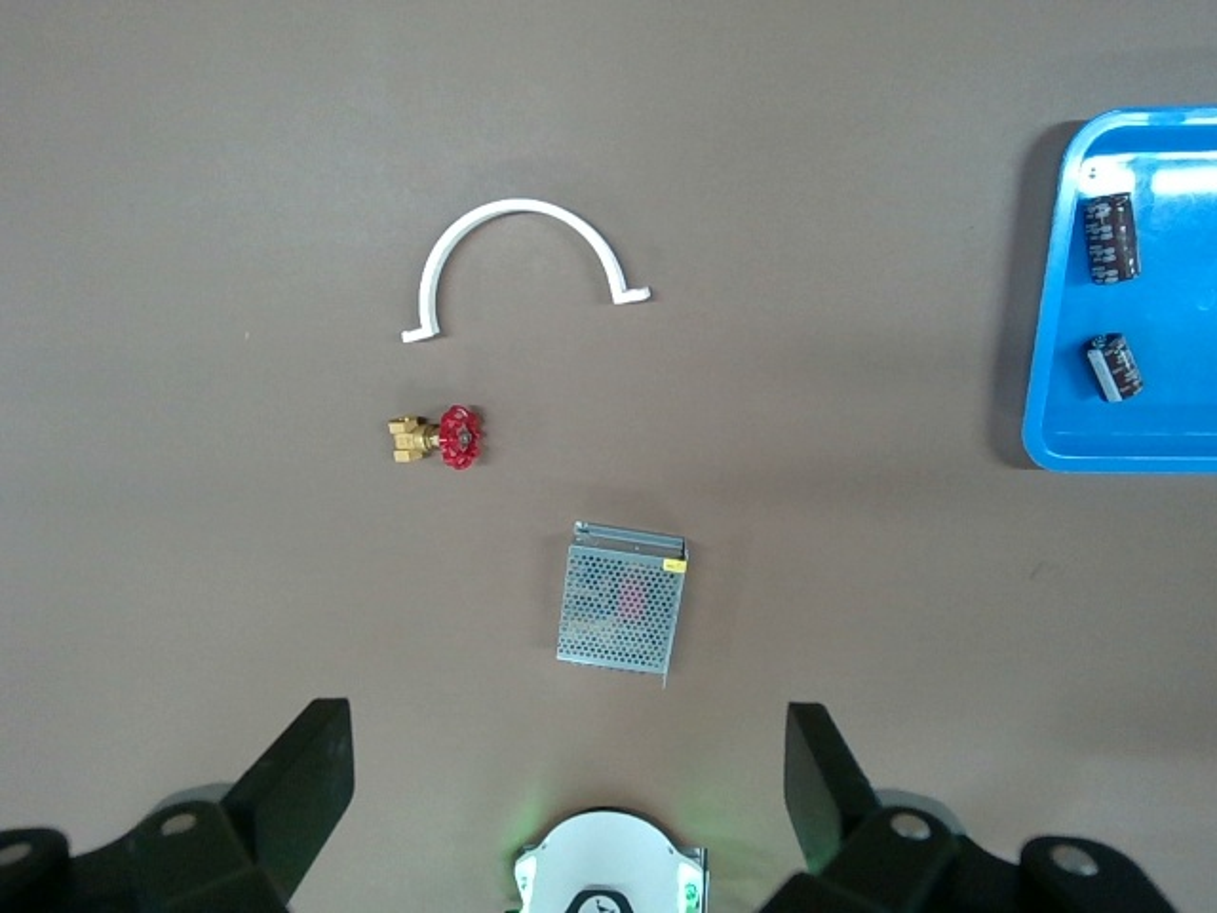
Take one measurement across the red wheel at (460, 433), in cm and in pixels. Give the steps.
Physical span: about 5.1 cm
Edge pixels: (460, 406), (460, 468)
Span in the image = 468 - 406 = 62 px
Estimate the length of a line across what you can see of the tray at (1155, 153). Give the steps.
Physical span: about 26.3 cm
Edge pixels: (1120, 111), (1120, 470)
Span in the image = 470 - 111 = 359 px
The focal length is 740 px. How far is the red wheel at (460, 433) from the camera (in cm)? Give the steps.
Distance from the camera = focal length * physical span / span in the image = 740 * 5.1 / 62 = 60.9 cm
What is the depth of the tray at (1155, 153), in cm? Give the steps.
Distance from the camera = focal length * physical span / span in the image = 740 * 26.3 / 359 = 54.2 cm
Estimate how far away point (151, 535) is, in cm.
67.5
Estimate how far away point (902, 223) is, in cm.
56.4
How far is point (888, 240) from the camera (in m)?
0.568
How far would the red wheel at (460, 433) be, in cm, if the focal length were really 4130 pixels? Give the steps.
Distance from the camera = focal length * physical span / span in the image = 4130 * 5.1 / 62 = 339.7 cm
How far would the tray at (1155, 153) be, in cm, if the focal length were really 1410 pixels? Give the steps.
Distance from the camera = focal length * physical span / span in the image = 1410 * 26.3 / 359 = 103.3 cm
